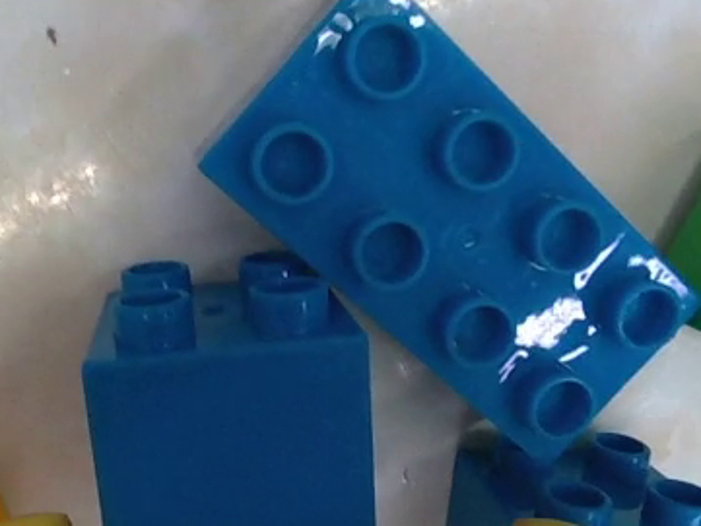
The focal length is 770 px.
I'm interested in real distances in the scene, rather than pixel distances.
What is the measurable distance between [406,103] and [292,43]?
24 mm

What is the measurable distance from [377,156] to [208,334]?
0.096 ft

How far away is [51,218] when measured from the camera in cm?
10.5

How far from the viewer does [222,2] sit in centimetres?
10.4

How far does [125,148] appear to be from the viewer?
4.14 inches

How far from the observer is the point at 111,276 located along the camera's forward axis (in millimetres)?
108

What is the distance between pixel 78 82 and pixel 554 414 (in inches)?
3.15

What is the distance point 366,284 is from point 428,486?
0.154 ft

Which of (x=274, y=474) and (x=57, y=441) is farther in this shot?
(x=57, y=441)

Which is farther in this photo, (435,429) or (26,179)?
(435,429)

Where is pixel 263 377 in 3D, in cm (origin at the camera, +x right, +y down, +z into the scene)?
(-1.0, 1.3, 8.3)

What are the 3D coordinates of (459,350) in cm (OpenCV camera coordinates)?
(1.4, 1.1, 10.0)

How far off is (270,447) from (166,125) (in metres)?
0.05

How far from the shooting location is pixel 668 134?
12.2 cm

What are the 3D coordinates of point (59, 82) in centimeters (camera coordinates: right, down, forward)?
(-4.0, -2.5, 10.2)

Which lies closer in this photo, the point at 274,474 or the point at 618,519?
the point at 274,474

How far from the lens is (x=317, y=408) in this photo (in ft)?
0.28

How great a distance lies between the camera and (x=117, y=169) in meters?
0.11

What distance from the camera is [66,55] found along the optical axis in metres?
0.10

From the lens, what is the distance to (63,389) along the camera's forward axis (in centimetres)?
11.0
